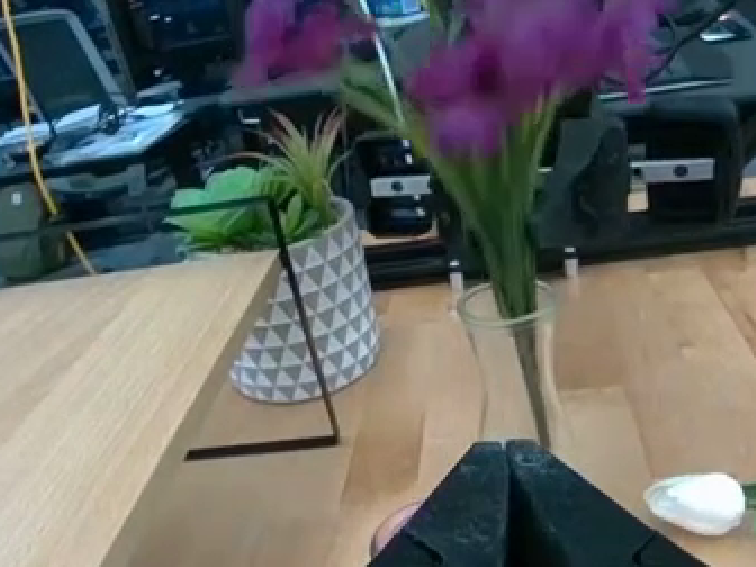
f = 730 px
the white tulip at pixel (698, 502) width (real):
29 millimetres
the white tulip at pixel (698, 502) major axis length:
47 millimetres
